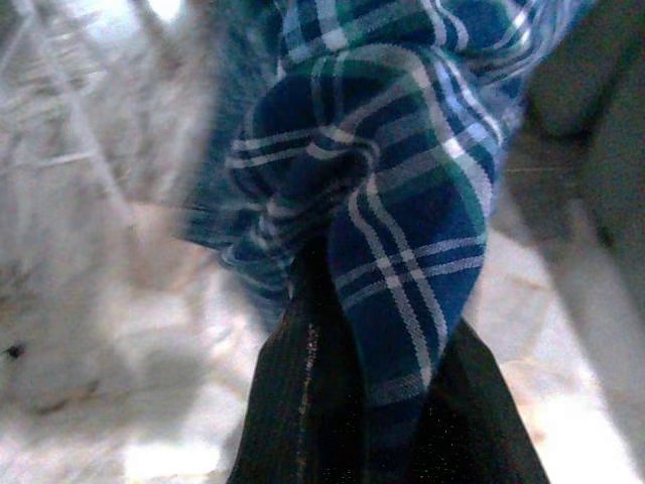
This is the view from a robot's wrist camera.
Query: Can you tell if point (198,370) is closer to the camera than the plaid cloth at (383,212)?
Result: no
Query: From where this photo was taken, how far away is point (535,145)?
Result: 91cm
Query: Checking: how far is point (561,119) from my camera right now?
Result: 82cm
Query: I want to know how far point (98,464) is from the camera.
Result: 72cm
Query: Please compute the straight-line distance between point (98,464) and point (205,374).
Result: 23cm
